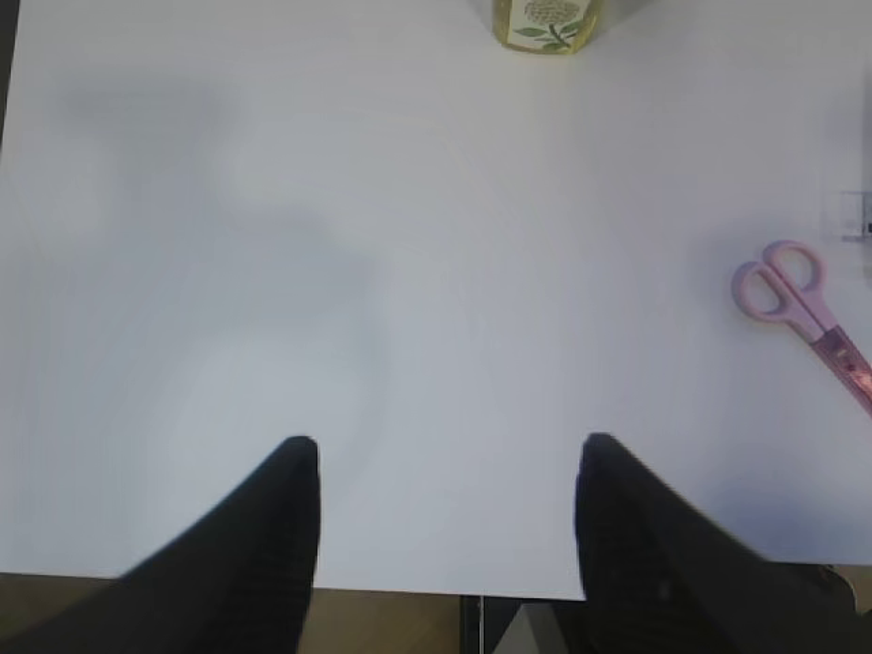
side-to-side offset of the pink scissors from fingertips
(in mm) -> 202 right
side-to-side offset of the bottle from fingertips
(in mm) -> 49 right
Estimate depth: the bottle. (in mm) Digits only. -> 372
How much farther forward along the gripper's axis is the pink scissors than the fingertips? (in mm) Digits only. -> 257
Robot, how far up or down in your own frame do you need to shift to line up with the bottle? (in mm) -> 83 up
